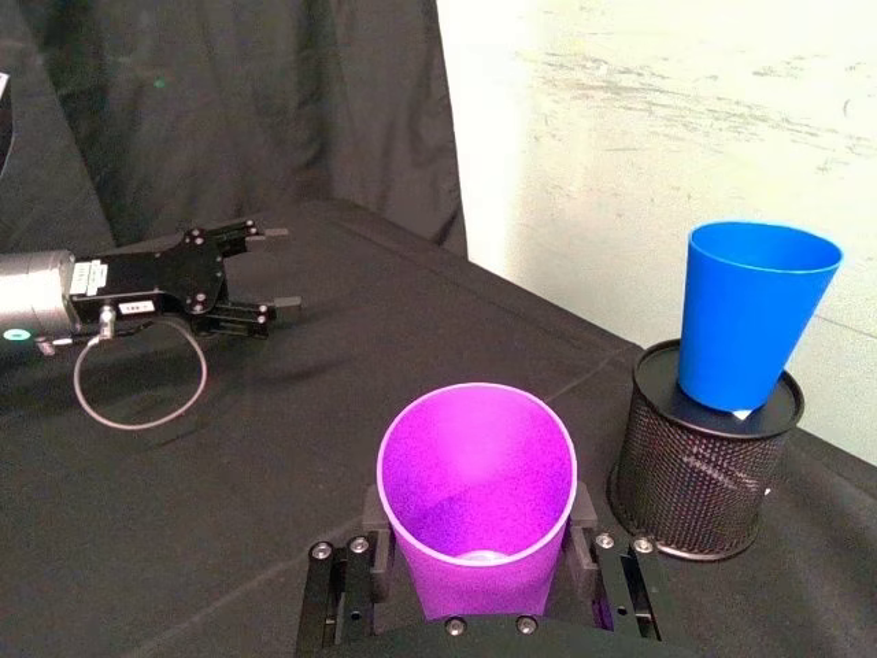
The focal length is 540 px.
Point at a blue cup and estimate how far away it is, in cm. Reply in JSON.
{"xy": [759, 277], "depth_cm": 22.7}
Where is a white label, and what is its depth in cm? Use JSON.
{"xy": [132, 307], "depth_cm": 37.3}
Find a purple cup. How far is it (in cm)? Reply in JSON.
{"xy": [476, 459], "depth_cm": 17.5}
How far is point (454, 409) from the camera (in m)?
0.166
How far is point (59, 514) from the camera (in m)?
0.354
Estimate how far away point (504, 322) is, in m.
0.537
